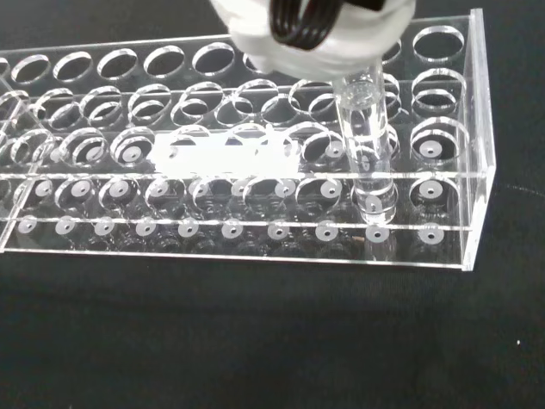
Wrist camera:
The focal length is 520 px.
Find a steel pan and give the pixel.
I don't see the steel pan anywhere in the frame.

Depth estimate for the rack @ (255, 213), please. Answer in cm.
Somewhere near 25 centimetres.

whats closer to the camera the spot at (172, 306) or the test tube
That would be the test tube.

